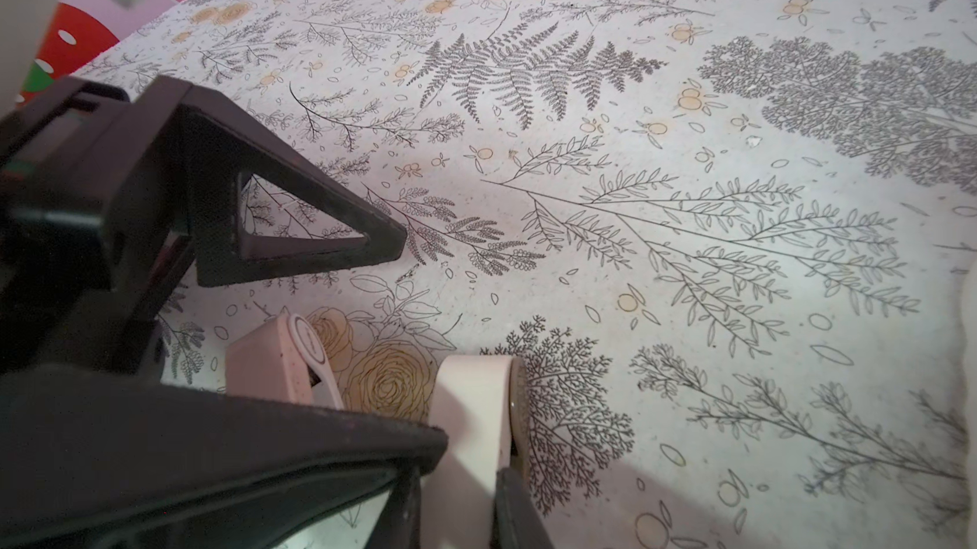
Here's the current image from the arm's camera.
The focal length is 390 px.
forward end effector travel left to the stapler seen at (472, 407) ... 21 millimetres
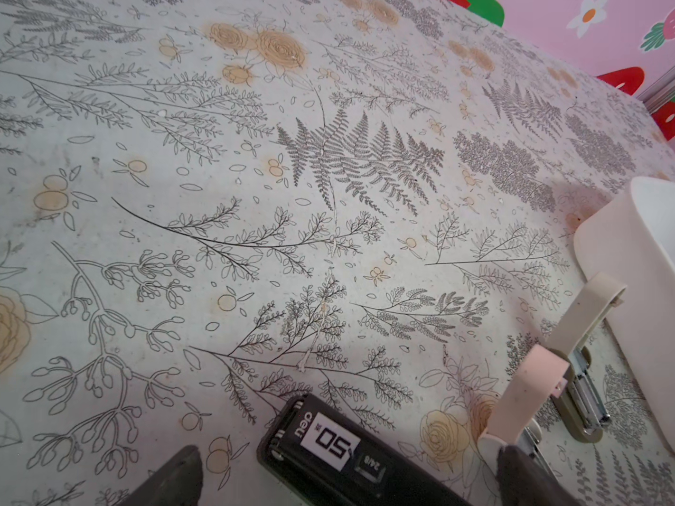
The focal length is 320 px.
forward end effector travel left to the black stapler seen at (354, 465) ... 23 millimetres
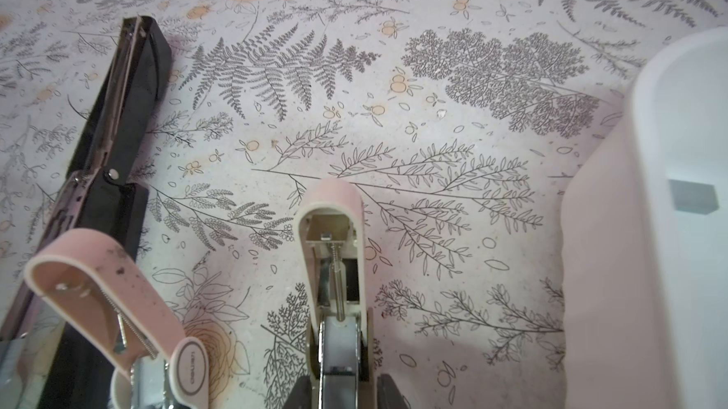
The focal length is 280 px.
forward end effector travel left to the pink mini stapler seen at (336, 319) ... 25 millimetres
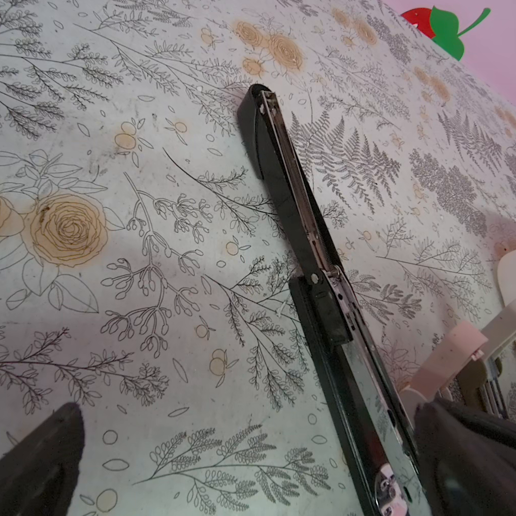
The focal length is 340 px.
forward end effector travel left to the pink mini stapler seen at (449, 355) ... 95 millimetres
